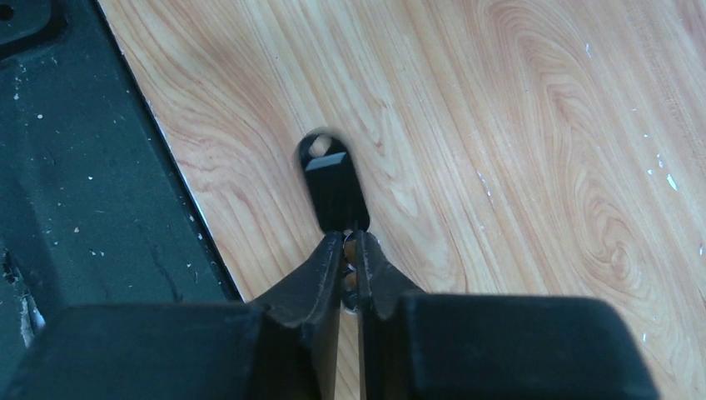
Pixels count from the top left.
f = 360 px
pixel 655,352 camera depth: 17.4 cm
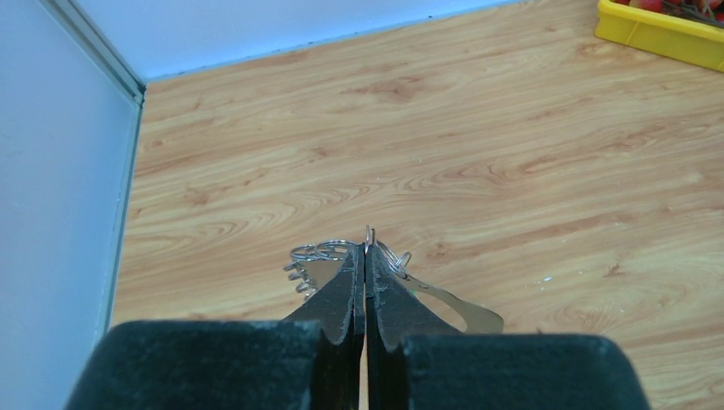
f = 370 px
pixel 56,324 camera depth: 42.5 cm
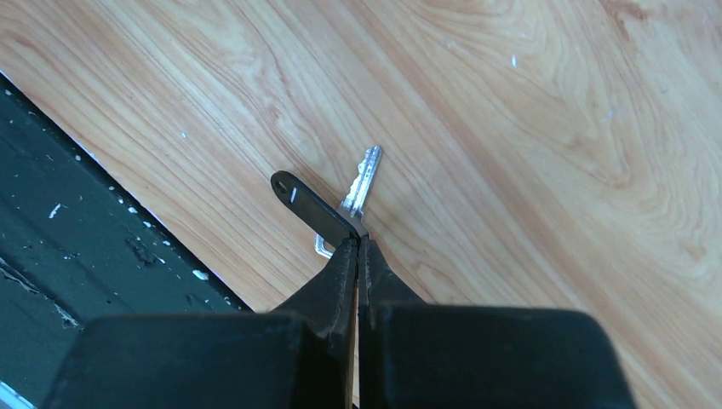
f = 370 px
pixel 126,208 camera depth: 16.4 cm
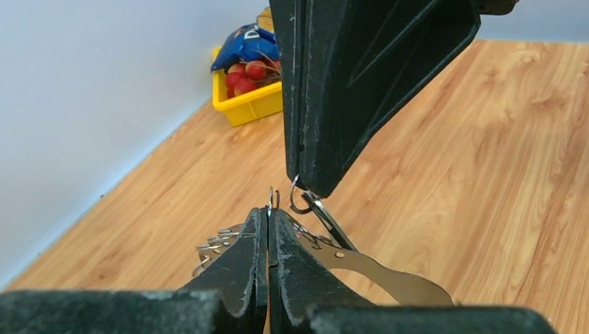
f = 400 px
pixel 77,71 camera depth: 65.6 cm
